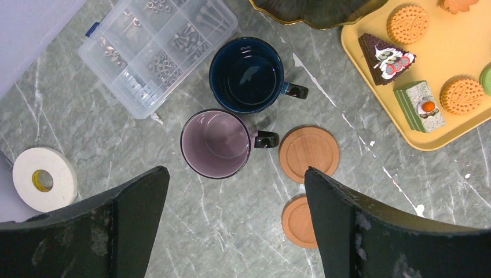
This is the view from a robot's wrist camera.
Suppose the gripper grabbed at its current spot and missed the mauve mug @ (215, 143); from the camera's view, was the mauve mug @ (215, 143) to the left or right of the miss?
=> left
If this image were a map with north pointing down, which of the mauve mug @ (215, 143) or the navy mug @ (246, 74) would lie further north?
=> the mauve mug
